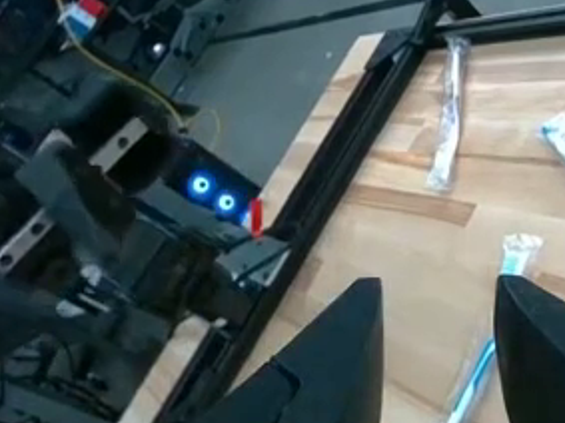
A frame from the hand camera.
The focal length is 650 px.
[request] Estimate depth: the spot at (x=348, y=28). (Unit: centimetres)
[reply] 325.4 centimetres from the camera.
[request] Which is farther out, the spot at (x=128, y=418) or the spot at (x=352, y=404)?
[reply] The spot at (x=128, y=418), by depth.
[request] Between the spot at (x=128, y=418) and the spot at (x=294, y=6), what's the distance in centimetres?
[reply] They're about 362.5 centimetres apart.
